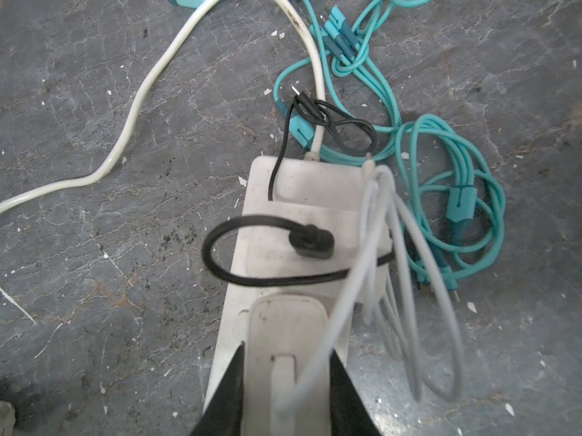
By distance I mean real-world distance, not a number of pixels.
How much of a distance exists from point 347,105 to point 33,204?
0.943ft

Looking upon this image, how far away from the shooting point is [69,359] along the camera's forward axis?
189mm

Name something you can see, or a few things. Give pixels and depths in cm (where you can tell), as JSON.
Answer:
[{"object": "black plug", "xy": [311, 242]}, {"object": "white plug", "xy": [284, 324], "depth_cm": 7.7}]

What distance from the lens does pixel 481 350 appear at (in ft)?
0.508

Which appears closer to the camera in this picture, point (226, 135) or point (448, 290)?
point (448, 290)

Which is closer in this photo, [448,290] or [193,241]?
[448,290]

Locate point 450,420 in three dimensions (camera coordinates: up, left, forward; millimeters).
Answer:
(-116, -98, 150)

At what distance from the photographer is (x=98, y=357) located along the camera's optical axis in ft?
0.612

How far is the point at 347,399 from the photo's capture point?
6.9 centimetres

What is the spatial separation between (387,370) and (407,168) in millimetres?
130

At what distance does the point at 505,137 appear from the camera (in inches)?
6.94

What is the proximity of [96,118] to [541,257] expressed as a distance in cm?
36.7

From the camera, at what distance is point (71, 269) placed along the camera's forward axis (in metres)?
0.202

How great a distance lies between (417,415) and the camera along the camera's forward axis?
153 mm

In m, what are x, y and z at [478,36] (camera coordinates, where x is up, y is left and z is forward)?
(0.133, -0.146, 0.191)

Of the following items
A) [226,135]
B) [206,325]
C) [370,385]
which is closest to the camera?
[370,385]

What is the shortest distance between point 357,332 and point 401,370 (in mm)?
34

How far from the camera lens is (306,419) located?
0.227 ft
